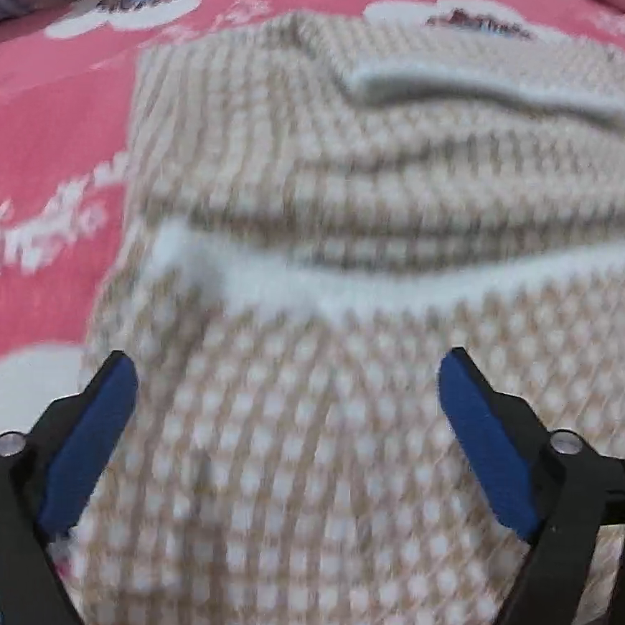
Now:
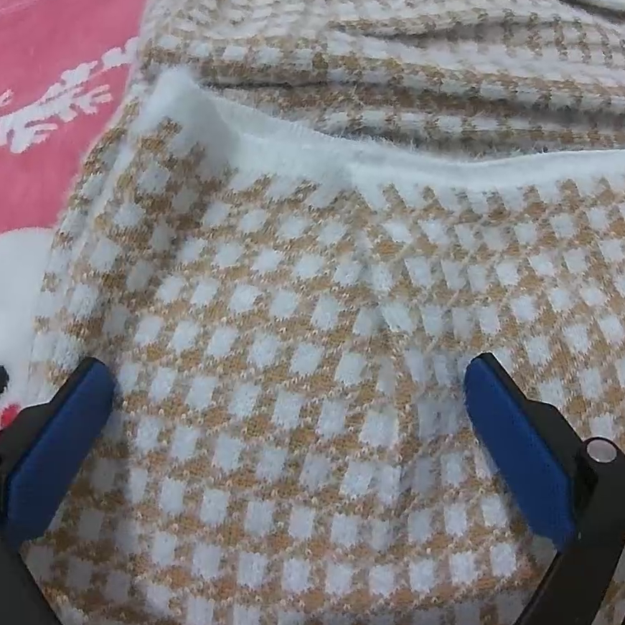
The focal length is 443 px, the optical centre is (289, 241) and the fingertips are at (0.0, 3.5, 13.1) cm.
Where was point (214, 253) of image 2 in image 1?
[216, 369]
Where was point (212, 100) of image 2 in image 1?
[204, 248]
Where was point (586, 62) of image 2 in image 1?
[518, 173]
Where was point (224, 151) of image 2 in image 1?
[216, 288]
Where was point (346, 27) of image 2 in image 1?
[310, 166]
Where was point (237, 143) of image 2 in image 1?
[226, 281]
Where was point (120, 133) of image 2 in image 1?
[130, 272]
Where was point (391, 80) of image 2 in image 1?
[348, 219]
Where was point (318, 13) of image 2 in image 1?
[286, 150]
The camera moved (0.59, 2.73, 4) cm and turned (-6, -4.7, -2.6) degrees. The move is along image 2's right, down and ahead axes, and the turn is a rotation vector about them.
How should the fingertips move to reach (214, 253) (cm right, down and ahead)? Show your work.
Same point in image 1: (216, 369)
Lens distortion: too large to triangulate
Depth by eye ~ 12.6 cm
Right of the camera = (x - centre x) * depth / focal length = (214 - 289) * 12.6 / 443 = -2.1 cm
Down from the camera = (y - centre y) * depth / focal length = (253 - 241) * 12.6 / 443 = 0.3 cm
From the fingertips = (right, down, depth) - fingertips = (-2.1, 0.3, 12.6) - (0.0, 3.5, 13.1) = (-2.1, -3.2, -0.5) cm
Would closing now pinch that exact spot? no
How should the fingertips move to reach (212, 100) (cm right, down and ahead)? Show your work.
Same point in image 1: (204, 248)
Lens distortion: small
Corrected for the turn = (204, 248) rotated by (6, 4.7, 2.6) degrees = (242, 199)
Disparity in y = 199 - 100 = 99 px
Pixels from centre = 199 - 241 = -42 px
Depth = (focal length * move down - pixels from centre * move ahead) / disparity = (443 * 2.73 - (-42) * 4) / 99 = (1209.39 - (-168)) / 99 = 1377.39 / 99 = 13.9 cm
Right of the camera ~ -2.5 cm
Down from the camera ~ -4.6 cm
From the fingertips = (right, down, depth) - fingertips = (-2.5, -4.6, 13.9) - (0.0, 3.5, 13.1) = (-2.5, -8.1, 0.8) cm
Would closing now pinch that exact spot? no
